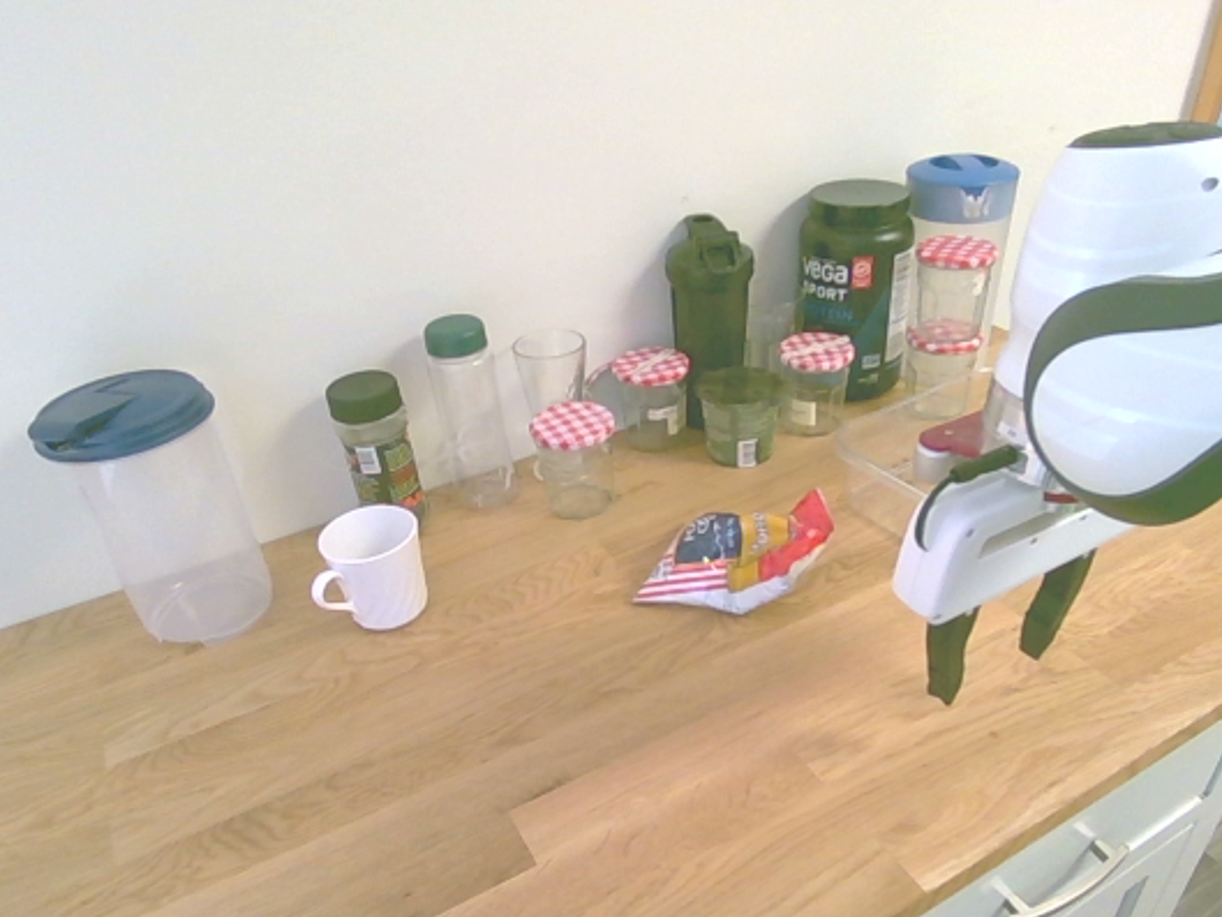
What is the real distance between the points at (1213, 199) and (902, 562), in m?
0.227
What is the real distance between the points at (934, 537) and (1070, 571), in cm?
15.4
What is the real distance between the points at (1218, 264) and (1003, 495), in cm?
16.0
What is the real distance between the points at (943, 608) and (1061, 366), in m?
0.186
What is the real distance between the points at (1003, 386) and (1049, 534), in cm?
9.9
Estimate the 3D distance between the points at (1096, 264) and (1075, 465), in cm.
11.9
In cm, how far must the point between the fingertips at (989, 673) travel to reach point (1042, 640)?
4.4
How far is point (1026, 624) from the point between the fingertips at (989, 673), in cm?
4.6
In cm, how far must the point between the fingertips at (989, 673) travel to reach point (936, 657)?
6.4
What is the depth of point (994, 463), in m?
0.496
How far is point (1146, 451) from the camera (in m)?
0.349
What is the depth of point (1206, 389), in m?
0.328
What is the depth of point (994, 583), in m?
0.536
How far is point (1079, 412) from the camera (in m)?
0.363
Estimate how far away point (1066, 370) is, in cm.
36.7
